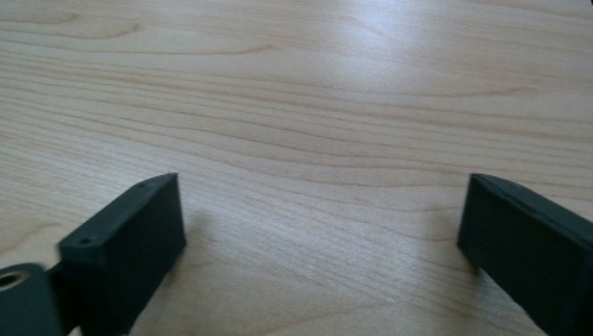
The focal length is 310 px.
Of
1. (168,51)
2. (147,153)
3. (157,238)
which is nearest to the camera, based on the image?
(157,238)

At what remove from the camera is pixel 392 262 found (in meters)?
0.095

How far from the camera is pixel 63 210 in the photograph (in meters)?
0.104

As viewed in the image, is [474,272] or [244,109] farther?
[244,109]

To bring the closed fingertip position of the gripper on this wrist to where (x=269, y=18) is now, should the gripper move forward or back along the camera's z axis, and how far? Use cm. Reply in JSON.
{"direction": "forward", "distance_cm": 3.6}

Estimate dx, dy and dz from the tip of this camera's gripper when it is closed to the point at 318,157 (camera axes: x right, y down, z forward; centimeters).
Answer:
(-0.1, -1.0, 0.1)

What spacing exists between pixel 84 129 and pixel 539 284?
15.0cm

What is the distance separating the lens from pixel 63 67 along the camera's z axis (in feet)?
0.441

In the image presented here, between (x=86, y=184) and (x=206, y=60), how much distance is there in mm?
70

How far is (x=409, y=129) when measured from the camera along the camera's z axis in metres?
0.118

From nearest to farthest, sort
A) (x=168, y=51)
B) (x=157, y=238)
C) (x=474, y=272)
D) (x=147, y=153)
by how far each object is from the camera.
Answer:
(x=157, y=238) < (x=474, y=272) < (x=147, y=153) < (x=168, y=51)

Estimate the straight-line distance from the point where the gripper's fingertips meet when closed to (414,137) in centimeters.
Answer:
4.1

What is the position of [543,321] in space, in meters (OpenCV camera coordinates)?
(0.050, 0.031, 0.061)

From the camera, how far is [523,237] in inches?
2.53

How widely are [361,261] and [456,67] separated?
0.096 metres

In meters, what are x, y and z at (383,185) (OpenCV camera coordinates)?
(0.031, 0.006, 0.107)

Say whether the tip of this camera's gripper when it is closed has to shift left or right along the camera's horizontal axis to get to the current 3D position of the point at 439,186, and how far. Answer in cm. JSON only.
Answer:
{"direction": "right", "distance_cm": 4.2}

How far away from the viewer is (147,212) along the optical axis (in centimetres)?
6.9

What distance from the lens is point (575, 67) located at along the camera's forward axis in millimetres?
132

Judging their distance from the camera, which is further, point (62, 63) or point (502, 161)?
point (62, 63)

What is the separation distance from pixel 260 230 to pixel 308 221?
0.016 metres

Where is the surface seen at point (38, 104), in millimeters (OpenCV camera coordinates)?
(-107, -26, 125)

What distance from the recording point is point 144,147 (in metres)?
0.115

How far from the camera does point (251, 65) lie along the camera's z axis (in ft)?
0.441

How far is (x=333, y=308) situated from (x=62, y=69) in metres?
0.150

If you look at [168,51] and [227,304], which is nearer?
[227,304]

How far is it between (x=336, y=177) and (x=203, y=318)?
0.062 m
